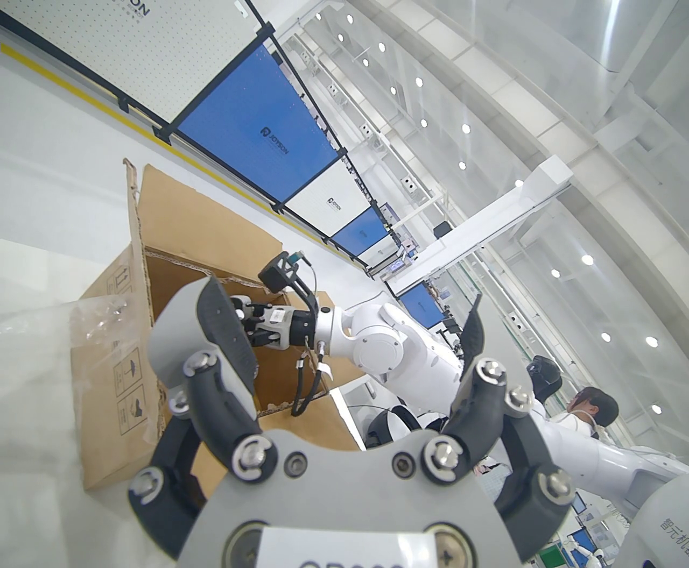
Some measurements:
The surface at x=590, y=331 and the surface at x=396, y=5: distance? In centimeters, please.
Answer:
1243.4 centimeters.
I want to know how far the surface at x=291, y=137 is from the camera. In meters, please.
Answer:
2.590 meters.
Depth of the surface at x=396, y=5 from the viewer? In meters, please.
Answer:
7.810 meters.
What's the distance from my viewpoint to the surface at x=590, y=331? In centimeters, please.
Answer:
784.7 centimeters.
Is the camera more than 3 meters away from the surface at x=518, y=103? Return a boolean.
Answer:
True
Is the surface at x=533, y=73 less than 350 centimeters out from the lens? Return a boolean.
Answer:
False
